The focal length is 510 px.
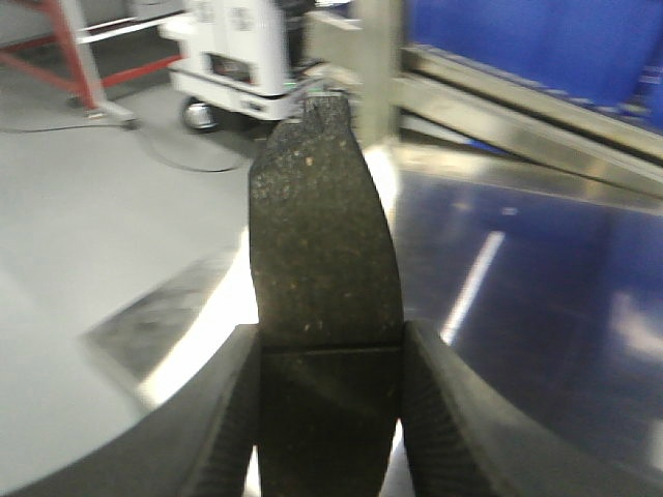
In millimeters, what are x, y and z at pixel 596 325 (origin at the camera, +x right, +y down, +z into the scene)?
(225, 80, 437)

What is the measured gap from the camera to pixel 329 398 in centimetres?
11.8

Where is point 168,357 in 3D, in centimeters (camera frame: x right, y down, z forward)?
(-13.5, 10.4, 42.5)

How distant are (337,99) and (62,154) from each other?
2760mm

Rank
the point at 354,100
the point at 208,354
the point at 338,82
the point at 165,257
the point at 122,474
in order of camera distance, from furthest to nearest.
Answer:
1. the point at 165,257
2. the point at 338,82
3. the point at 354,100
4. the point at 208,354
5. the point at 122,474

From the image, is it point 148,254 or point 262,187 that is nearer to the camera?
point 262,187

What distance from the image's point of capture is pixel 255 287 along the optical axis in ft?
0.381

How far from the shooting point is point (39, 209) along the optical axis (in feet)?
7.018

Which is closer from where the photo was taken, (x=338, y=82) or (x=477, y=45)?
(x=477, y=45)

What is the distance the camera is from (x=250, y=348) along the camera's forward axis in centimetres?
10.5

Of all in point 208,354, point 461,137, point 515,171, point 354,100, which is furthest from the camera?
point 354,100

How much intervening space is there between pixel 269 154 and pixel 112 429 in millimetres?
1375

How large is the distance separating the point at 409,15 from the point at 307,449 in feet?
2.327

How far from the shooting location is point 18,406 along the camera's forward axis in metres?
1.350

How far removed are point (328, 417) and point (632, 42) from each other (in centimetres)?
71.0

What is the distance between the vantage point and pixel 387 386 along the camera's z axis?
0.118 meters

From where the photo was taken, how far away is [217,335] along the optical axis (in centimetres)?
44.1

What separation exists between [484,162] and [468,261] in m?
0.213

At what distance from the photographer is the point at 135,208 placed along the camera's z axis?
2.121m

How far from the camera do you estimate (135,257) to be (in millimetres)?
1852

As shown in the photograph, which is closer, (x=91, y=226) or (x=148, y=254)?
(x=148, y=254)

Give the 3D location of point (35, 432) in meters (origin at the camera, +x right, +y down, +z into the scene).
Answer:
(-0.740, 0.503, 1.288)

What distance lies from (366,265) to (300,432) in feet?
0.138
